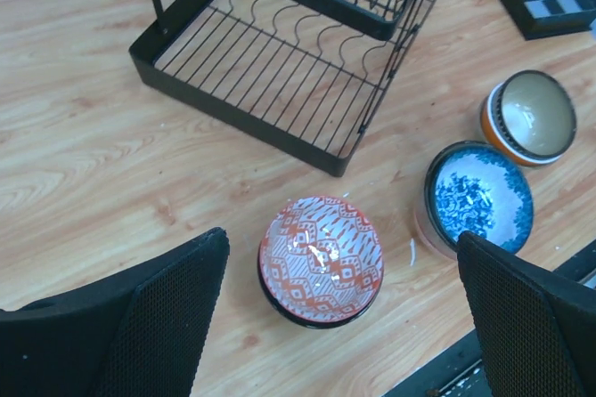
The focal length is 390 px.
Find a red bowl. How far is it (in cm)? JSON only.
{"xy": [321, 258], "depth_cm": 40.1}
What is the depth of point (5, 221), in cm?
39.7
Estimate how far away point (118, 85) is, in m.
0.485
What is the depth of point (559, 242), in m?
0.509
